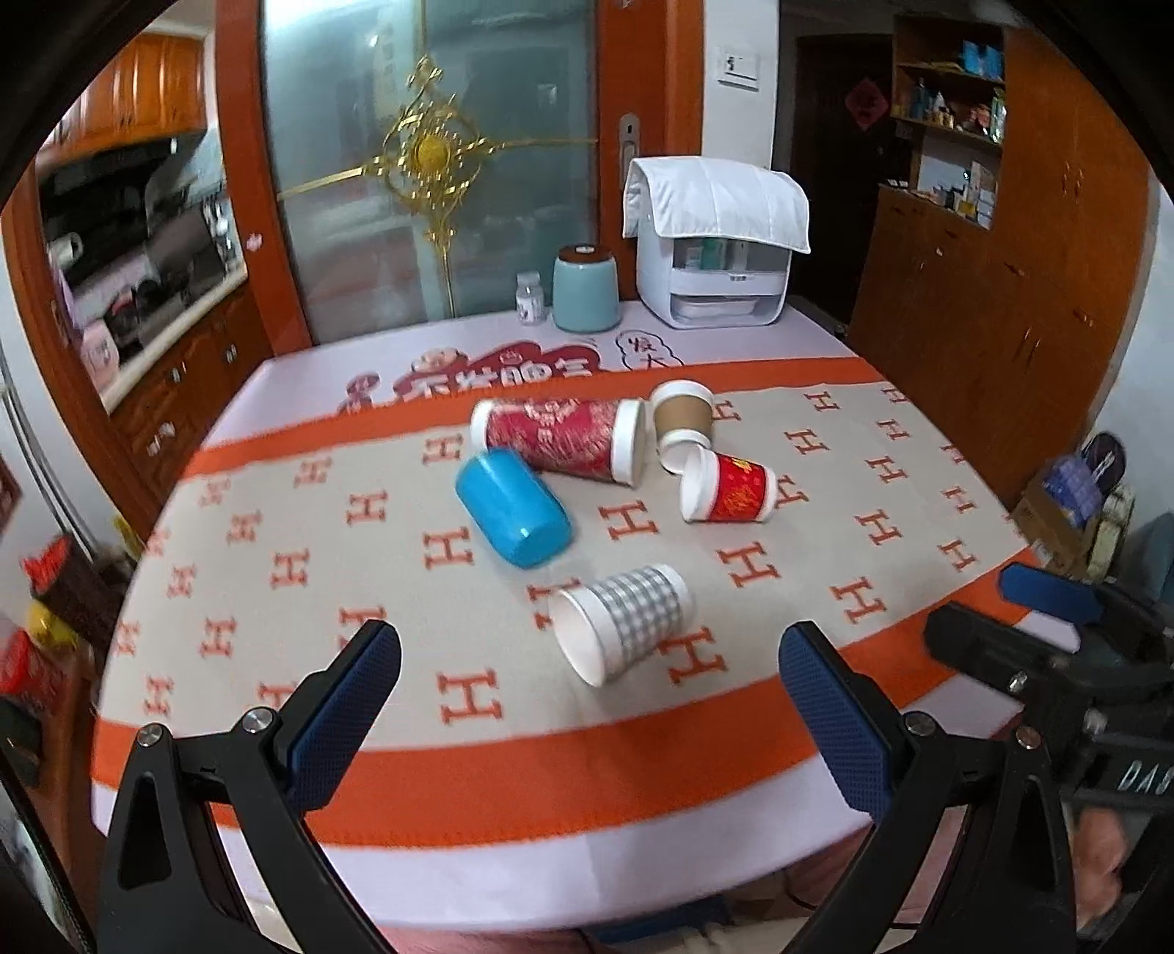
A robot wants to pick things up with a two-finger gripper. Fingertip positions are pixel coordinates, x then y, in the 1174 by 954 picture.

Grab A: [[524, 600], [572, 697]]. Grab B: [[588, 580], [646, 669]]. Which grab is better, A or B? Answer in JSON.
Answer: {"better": "B", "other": "misses"}

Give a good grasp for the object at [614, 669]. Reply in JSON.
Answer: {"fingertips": [[585, 581], [663, 658]]}

